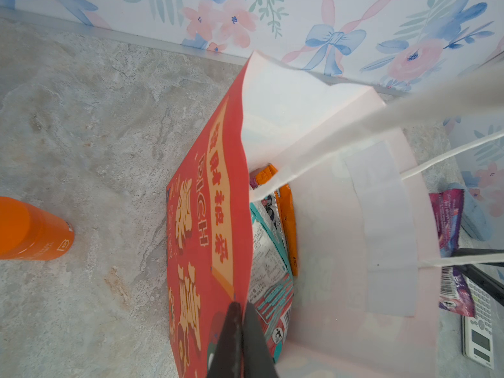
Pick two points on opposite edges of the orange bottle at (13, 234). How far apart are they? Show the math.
True span ≈ 5.4 cm
Opposite edges: (13, 259), (14, 199)
Span in pixels = √((14 - 13)² + (259 - 199)²) = 60 px
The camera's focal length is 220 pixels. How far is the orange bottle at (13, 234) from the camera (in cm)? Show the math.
Distance = focal length · true span / span in pixels = 220 · 5.4 / 60 = 19.8 cm
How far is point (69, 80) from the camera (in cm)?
35.1
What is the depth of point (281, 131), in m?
0.200
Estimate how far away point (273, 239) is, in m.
0.208
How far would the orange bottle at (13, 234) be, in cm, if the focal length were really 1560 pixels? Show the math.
Distance = focal length · true span / span in pixels = 1560 · 5.4 / 60 = 140.4 cm
